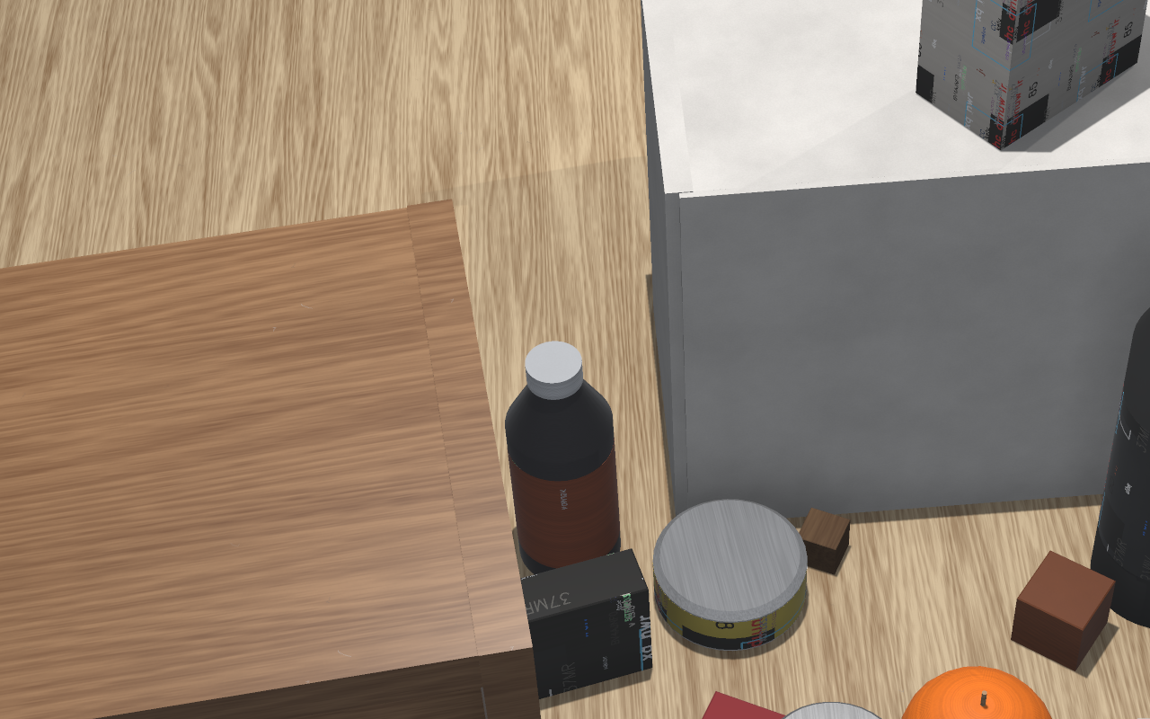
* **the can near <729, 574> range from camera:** 122 centimetres
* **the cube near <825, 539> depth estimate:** 125 centimetres
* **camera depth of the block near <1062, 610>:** 118 centimetres
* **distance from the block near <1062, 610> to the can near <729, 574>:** 18 centimetres
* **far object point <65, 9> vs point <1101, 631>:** point <65, 9>
